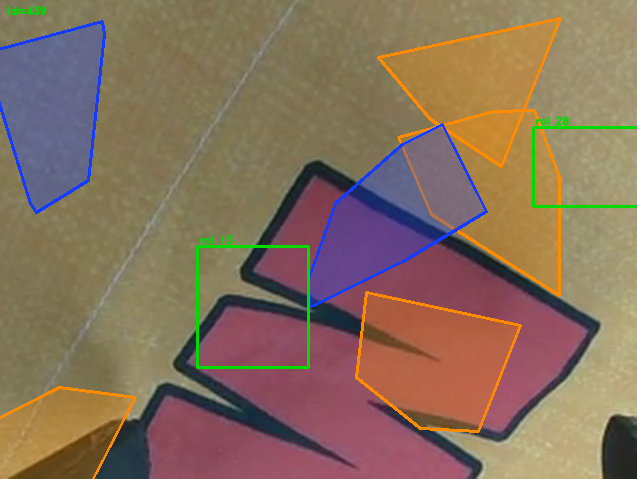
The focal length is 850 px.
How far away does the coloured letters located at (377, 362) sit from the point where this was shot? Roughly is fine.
Maybe 0.16 metres.
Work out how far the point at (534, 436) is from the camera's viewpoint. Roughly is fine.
The depth is 0.18 metres.
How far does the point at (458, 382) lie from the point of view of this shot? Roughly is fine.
It's 0.17 metres away.
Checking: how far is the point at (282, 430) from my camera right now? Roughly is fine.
Roughly 0.17 metres from the viewpoint.
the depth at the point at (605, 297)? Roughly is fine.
Depth: 0.17 metres.
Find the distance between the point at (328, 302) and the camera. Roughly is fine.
Roughly 0.16 metres from the viewpoint.
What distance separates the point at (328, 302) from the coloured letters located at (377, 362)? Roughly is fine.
Estimated: 0.02 metres.
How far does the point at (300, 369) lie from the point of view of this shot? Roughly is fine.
I'd estimate 0.16 metres.
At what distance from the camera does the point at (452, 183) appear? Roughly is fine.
0.15 metres.
